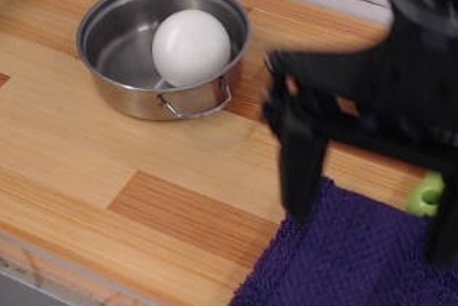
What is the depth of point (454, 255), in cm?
32.6
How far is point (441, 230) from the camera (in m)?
0.326
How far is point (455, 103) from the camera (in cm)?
28.5
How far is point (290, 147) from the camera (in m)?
0.314
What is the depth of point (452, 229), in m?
0.316
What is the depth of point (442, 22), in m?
0.256
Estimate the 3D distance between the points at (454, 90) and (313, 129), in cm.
5.2
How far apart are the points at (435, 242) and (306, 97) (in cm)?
7.7
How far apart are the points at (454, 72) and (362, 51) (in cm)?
4.5
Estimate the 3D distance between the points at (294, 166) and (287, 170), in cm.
0.4
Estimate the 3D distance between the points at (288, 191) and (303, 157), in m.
0.020
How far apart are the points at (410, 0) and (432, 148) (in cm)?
6.8
